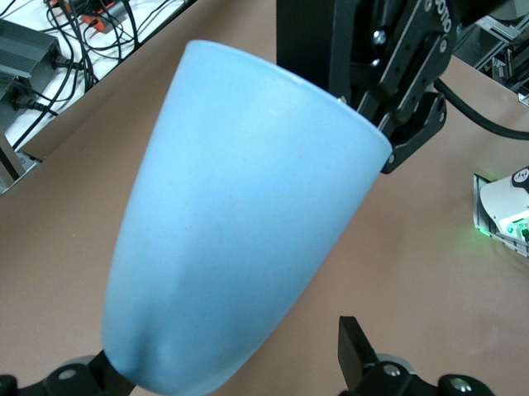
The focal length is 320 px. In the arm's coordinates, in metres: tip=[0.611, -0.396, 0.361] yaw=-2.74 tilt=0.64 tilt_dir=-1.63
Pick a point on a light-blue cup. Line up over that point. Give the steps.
Light-blue cup: at (259, 168)
Going straight down, the gripper lands at: (247, 322)
Offset right in the picture ~ -0.025 m (measured parallel to the ground, though from here the point appears right of the landing spot)
Offset up in the picture ~ 0.021 m
Picture right, in the arm's axes = (cos(yaw), sin(yaw)) = (cos(-2.74), sin(-2.74)) = (-0.920, -0.391)
Picture up, in the arm's axes = (-sin(yaw), cos(yaw)) = (0.391, -0.920)
Move = offset right * picture right + offset up * picture up = -0.025 * (-0.920, -0.391) + 0.021 * (0.391, -0.920) = (0.031, -0.010) m
New position = tip + move = (0.611, -0.396) + (0.031, -0.010) = (0.642, -0.406) m
Length of the move = sqrt(0.031**2 + (-0.010)**2) = 0.033 m
Lined up before the move (within 0.02 m)? 0.033 >= 0.02, so no
